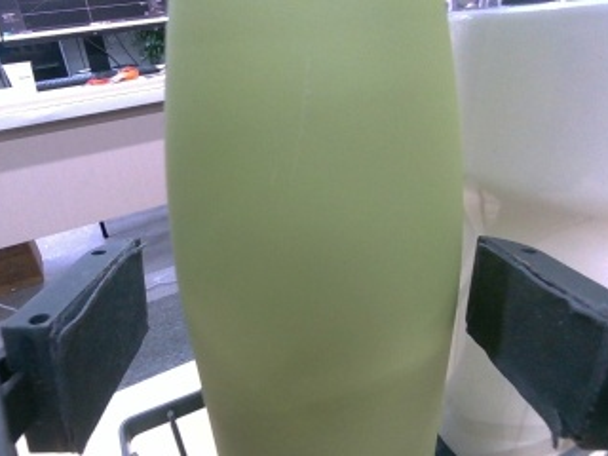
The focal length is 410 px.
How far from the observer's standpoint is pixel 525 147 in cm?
11.4

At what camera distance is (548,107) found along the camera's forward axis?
108 millimetres

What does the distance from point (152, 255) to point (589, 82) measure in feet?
6.255

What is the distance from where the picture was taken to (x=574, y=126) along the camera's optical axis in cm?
10.7

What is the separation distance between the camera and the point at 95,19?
4.728 feet

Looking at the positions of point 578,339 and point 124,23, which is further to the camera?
point 124,23

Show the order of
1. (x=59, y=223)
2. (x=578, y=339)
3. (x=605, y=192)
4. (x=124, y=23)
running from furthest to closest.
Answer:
(x=124, y=23) → (x=59, y=223) → (x=605, y=192) → (x=578, y=339)

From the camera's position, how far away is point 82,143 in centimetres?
122.1

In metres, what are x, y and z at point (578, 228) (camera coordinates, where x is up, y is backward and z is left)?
(0.000, -0.120, -0.076)

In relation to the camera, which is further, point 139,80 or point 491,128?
point 139,80

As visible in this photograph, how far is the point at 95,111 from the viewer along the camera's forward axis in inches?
46.33

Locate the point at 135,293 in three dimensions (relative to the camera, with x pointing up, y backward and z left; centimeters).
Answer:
(-1.5, -9.1, 3.8)

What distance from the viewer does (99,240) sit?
1.950 m

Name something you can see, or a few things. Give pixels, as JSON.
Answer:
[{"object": "green bottle", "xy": [310, 236]}]

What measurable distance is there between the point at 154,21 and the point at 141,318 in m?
1.760

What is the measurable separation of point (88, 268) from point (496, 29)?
0.112 metres

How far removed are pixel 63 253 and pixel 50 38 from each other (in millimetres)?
943

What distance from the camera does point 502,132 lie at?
0.381 ft
